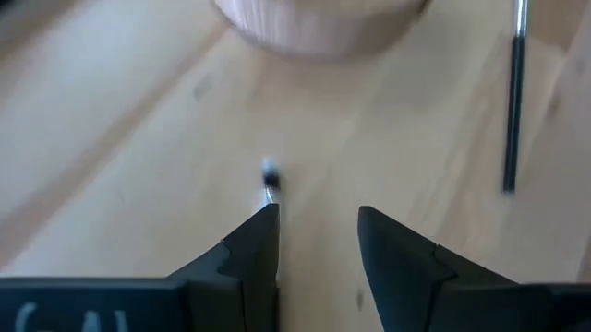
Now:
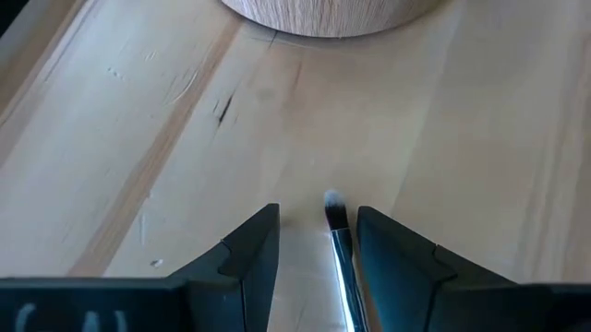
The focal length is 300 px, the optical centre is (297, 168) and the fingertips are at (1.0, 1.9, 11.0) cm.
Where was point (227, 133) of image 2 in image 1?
[202, 109]
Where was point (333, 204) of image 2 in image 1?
[270, 171]
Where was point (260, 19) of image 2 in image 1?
[245, 28]
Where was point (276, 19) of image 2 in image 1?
[259, 31]
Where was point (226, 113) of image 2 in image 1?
[205, 95]
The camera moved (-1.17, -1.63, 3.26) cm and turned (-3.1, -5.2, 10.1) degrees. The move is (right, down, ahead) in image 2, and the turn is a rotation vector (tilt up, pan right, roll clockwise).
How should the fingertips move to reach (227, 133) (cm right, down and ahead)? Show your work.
Match in image 1: (202, 109)
Lens distortion: small
Without the rotation = (202, 109) rotated by (3.1, 5.2, -10.1) degrees = (220, 109)
Shift in y = 109 - 133 = -24 px
Pixels from centre = 109 - 168 = -59 px
Depth = (focal length · move down - pixels from centre · move ahead) / shift = (300 · (-1.63) - (-59) · 3.26) / (-24) = (-489 - (-192.34)) / (-24) = -296.66 / (-24) = 12.4 cm
Right of the camera = (x - centre x) · depth / focal length = (227 - 297) · 12.4 / 300 = -2.9 cm
Down from the camera = (y - centre y) · depth / focal length = (133 - 168) · 12.4 / 300 = -1.4 cm
Offset = (right, down, depth) - fingertips = (-2.9, -1.4, 12.4) - (1.0, 1.9, 11.0) = (-3.9, -3.3, 1.4) cm
Is that point where the fingertips would close? no
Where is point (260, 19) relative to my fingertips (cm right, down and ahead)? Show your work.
Match in image 1: (245, 28)
Lens distortion: small
Without the rotation = (245, 28) rotated by (3.1, 5.2, -10.1) degrees = (246, 19)
Shift in x = 246 - 260 = -14 px
Pixels from centre = 246 - 297 = -51 px
Depth = (focal length · move right - pixels from centre · move ahead) / shift = (300 · (-1.17) - (-51) · 3.26) / (-14) = (-351 - (-166.26)) / (-14) = -184.74 / (-14) = 13.2 cm
Right of the camera = (x - centre x) · depth / focal length = (260 - 297) · 13.2 / 300 = -1.6 cm
Down from the camera = (y - centre y) · depth / focal length = (19 - 168) · 13.2 / 300 = -6.6 cm
Offset = (right, down, depth) - fingertips = (-1.6, -6.6, 13.2) - (1.0, 1.9, 11.0) = (-2.6, -8.5, 2.2) cm
Is that point where the fingertips would close? no
